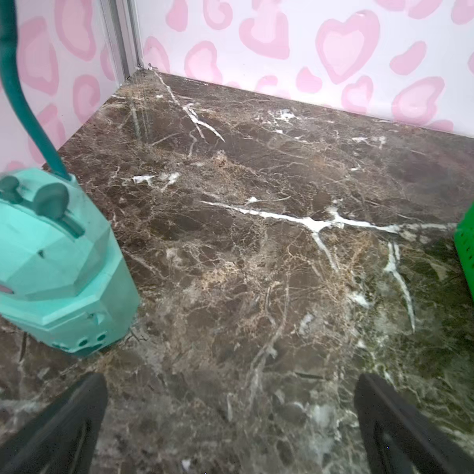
Query: Along the approach direction, how far must the gripper still advance to reach the small mint-green gadget near (40, 262) in millimeters? No need to be exact. Just the number.
Result: 23
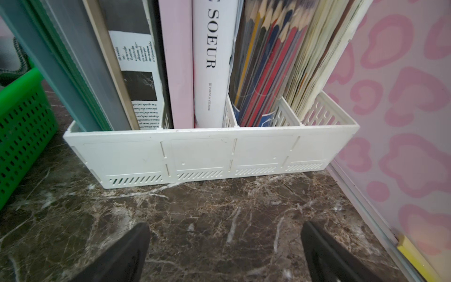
Query: Along the approach direction, how far must the gripper still advance to reach the white file rack near (202, 154) in millimeters? No need to be exact. Just the number.
Result: 100
